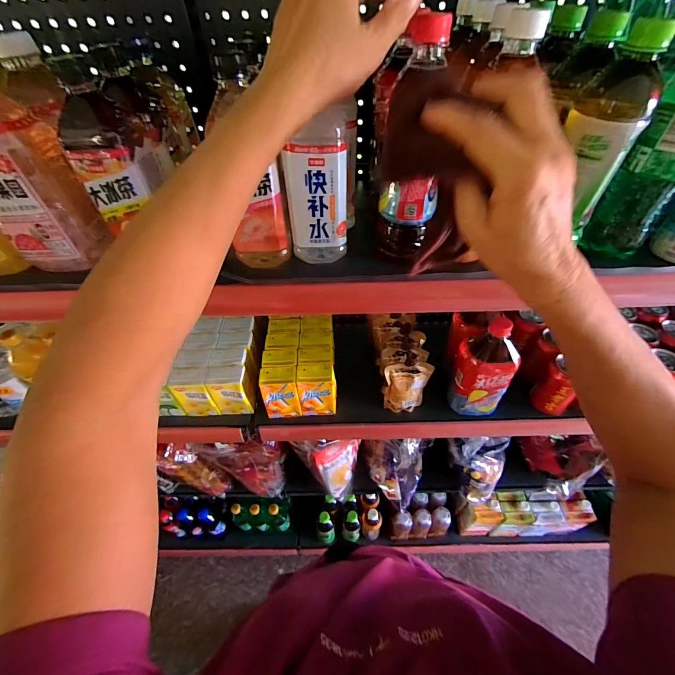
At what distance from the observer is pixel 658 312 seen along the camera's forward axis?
679 mm

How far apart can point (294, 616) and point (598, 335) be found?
1.050ft

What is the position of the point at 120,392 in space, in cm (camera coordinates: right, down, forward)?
(-13.6, 3.4, 20.9)

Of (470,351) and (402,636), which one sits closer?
(402,636)

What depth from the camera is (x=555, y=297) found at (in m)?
0.235

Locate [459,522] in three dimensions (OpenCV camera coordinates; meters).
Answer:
(0.467, 0.706, 1.272)

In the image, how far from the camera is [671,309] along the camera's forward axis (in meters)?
0.675

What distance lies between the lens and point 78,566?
0.569 ft

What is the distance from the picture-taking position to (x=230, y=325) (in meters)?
0.694

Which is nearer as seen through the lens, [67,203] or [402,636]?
[402,636]

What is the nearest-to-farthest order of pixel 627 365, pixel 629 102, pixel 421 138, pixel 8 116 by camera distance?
1. pixel 421 138
2. pixel 627 365
3. pixel 629 102
4. pixel 8 116

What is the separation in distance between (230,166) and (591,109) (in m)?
0.336

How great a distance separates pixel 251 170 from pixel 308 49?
3.21 inches

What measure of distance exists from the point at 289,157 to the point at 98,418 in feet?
0.891

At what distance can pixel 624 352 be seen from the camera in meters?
0.250

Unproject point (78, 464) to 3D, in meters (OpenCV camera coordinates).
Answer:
(-0.146, 0.071, 0.188)

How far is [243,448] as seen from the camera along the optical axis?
0.815 m

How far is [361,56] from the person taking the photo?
0.224m

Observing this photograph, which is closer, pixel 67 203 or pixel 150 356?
pixel 150 356

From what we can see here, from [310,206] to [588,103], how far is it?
0.908 ft

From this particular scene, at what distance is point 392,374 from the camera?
1.937 ft

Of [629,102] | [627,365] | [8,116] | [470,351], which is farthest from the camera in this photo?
[470,351]

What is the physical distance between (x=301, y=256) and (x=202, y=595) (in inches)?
65.42
